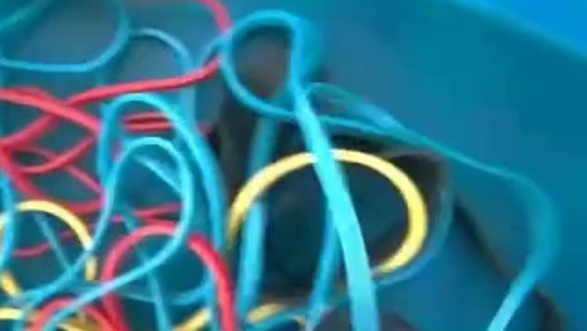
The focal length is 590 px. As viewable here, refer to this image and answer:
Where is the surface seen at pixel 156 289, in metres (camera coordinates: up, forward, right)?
(-0.033, 0.155, -0.036)

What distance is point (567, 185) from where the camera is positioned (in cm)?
17.6

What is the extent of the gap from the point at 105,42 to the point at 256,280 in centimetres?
8.1

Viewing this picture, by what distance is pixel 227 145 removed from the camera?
15.7cm

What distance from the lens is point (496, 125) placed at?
17.5cm

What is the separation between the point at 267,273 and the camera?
153 millimetres

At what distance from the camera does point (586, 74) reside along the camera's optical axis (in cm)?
17.7

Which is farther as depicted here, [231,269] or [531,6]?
[531,6]

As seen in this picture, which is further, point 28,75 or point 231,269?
point 28,75

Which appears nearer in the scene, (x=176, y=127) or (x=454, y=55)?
(x=176, y=127)

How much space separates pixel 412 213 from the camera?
0.14 metres

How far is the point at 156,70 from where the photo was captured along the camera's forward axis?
16.9cm

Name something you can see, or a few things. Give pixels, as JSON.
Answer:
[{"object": "blue rubber band", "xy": [357, 330]}]

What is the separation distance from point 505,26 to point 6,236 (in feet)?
0.49

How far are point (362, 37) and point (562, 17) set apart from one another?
0.06 m

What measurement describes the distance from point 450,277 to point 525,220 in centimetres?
2.8

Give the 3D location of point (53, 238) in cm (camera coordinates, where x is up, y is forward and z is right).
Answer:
(-2.0, 16.2, -6.5)

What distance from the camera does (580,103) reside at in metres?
0.18
